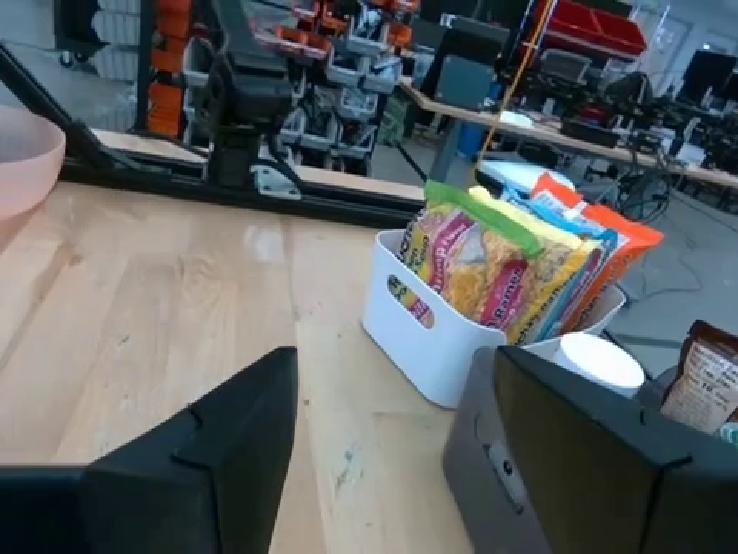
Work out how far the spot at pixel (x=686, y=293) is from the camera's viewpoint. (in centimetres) 322.6 cm
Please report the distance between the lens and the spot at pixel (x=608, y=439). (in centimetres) 6.8 cm
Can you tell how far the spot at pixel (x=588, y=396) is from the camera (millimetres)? 79 mm
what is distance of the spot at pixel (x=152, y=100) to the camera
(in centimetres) 239.4 cm
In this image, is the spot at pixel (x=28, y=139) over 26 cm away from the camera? yes
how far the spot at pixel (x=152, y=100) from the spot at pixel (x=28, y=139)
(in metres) 2.187 m
